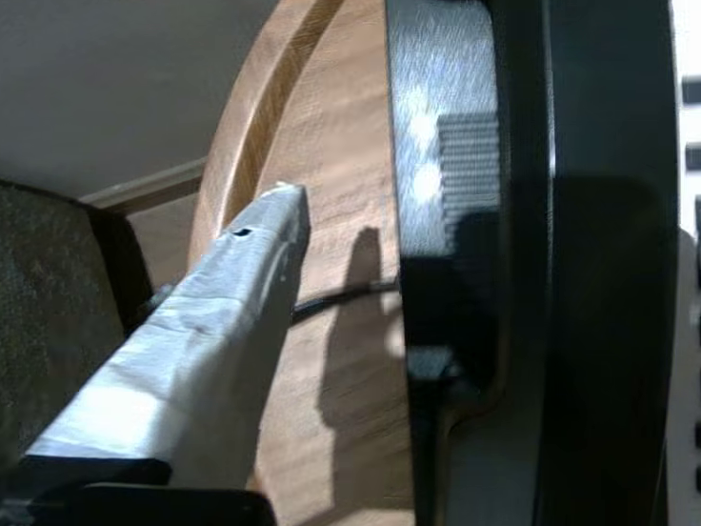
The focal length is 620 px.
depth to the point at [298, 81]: 21 centimeters
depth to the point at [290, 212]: 11 centimeters
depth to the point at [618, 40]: 11 centimeters
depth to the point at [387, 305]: 20 centimeters
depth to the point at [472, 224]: 14 centimeters
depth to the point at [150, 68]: 51 centimeters
